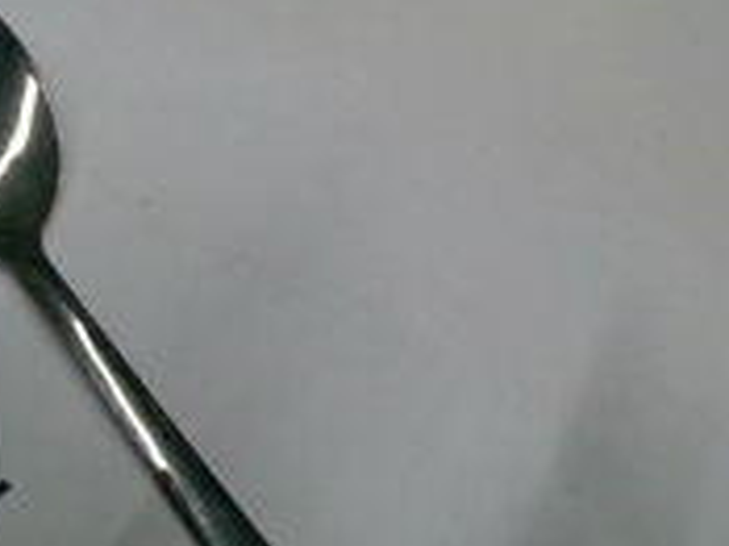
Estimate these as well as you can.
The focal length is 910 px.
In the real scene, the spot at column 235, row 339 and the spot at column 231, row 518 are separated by 1.1 inches, point to point.
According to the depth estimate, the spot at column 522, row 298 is 6.0 inches from the camera.
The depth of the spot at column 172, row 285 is 5.7 inches.
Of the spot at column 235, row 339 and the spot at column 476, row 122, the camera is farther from the spot at column 476, row 122.
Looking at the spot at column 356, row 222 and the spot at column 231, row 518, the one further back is the spot at column 356, row 222.
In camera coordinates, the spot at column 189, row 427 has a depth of 5.2 inches.
